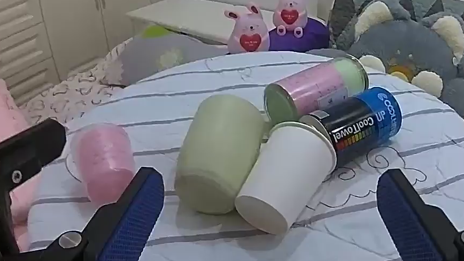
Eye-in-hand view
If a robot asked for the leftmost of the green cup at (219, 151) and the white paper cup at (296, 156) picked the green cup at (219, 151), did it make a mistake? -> no
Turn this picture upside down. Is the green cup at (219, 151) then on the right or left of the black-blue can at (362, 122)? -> right
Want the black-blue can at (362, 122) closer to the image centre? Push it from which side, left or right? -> right
